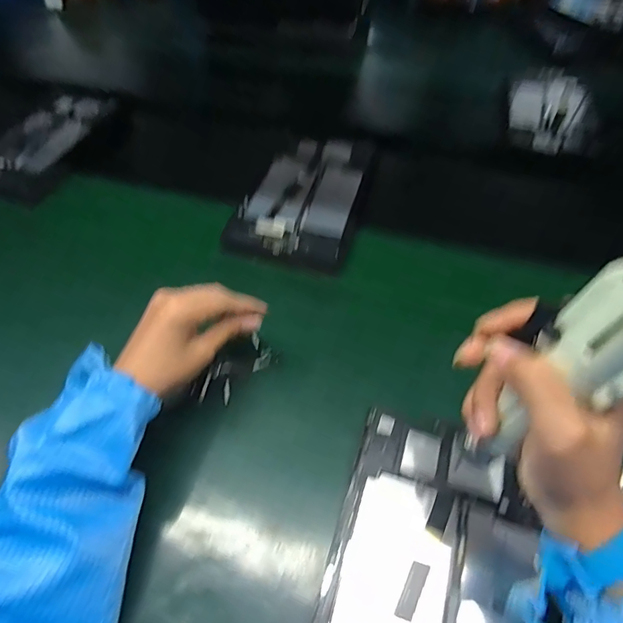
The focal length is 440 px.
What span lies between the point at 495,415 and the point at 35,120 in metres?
0.787

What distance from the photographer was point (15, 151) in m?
0.658

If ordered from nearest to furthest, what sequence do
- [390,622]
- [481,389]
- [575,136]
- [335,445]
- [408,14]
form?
[481,389], [390,622], [335,445], [575,136], [408,14]

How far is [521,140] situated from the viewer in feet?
2.257

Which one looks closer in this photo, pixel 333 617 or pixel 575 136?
pixel 333 617

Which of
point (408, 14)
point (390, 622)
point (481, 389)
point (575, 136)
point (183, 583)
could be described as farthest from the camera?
point (408, 14)

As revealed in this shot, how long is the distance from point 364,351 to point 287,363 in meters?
0.092

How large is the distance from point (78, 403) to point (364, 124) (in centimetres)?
100.1

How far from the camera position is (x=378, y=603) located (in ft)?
1.022

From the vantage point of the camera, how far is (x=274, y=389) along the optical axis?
1.574 ft

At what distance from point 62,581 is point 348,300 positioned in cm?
36.3

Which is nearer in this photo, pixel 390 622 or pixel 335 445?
pixel 390 622

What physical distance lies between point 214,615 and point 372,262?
1.229 feet

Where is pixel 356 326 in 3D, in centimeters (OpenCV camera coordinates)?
(5.3, 1.8, 51.8)

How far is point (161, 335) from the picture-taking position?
351 millimetres

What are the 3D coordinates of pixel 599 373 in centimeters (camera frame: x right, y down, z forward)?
(13.0, 2.8, 20.0)

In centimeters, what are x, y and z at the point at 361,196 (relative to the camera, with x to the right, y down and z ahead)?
(6.9, -15.8, 61.1)

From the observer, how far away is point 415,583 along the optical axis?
1.040 feet

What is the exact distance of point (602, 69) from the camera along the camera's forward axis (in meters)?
0.847

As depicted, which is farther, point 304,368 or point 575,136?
point 575,136

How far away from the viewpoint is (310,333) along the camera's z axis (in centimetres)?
50.9

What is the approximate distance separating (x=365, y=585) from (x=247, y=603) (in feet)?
0.304

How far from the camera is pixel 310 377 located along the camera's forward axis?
1.635ft
